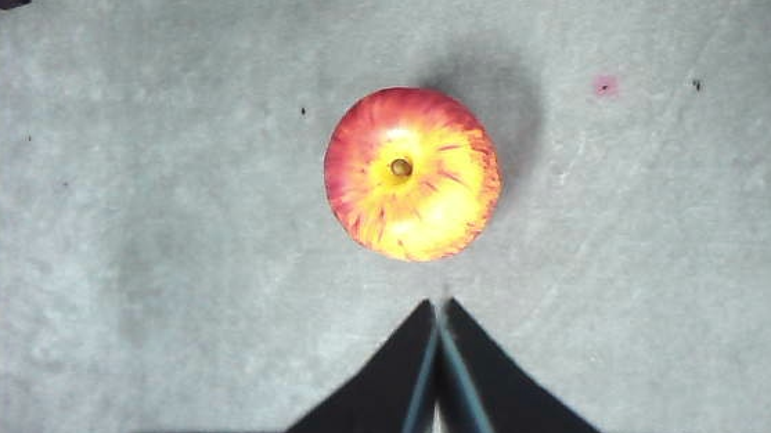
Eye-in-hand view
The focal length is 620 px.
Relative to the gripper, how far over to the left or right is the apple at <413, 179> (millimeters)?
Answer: 11 millimeters left
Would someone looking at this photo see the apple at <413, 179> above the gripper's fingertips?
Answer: yes
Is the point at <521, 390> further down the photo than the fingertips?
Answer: yes
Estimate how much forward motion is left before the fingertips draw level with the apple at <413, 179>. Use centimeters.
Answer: 12.0 centimeters
